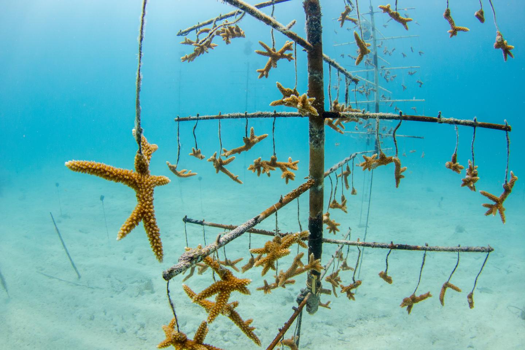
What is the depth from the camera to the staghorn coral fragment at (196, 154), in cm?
468.0
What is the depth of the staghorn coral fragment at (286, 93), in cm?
284.6
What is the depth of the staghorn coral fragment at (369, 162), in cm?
334.8
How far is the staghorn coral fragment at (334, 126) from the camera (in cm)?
471.9
